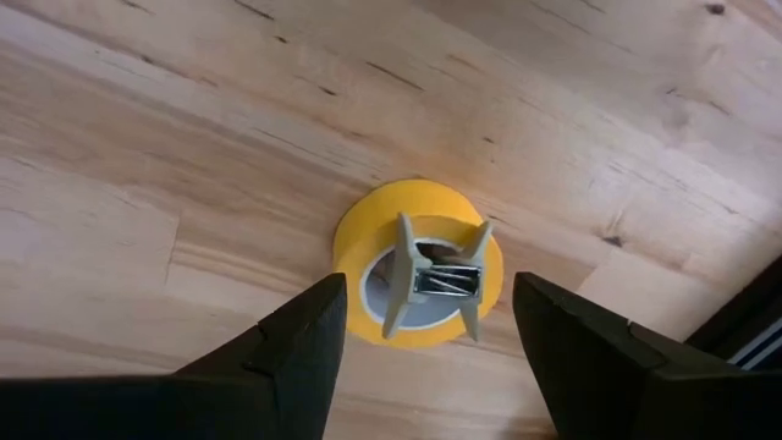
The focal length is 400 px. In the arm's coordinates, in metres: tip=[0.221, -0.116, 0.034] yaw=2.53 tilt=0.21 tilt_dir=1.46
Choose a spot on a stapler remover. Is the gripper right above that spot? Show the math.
Stapler remover: at (436, 279)
Going straight down, the gripper lands at: (432, 265)
Error right in the picture: about 0.001 m
Error up in the picture: about -0.004 m
Picture right, in the arm's axes = (cos(yaw), sin(yaw)) = (cos(2.53), sin(2.53)) = (-0.819, 0.574)
Picture up, in the arm's axes = (-sin(yaw), cos(yaw)) = (-0.574, -0.819)
Move = error right * picture right + error up * picture up = 0.001 * (-0.819, 0.574) + (-0.004) * (-0.574, -0.819) = (0.001, 0.004) m
New position = tip + move = (0.221, -0.116) + (0.001, 0.004) = (0.222, -0.112) m
Distance to move = sqrt(0.001^2 + 0.004^2) = 0.004 m
Lined up (within 0.02 m)? 0.004 < 0.02, so yes
